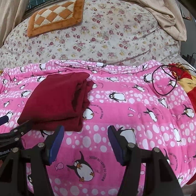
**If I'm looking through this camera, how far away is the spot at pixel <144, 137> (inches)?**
6.8 inches.

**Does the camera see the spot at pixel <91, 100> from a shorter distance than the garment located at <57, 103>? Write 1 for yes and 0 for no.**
0

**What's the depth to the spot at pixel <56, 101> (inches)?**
7.7 inches.

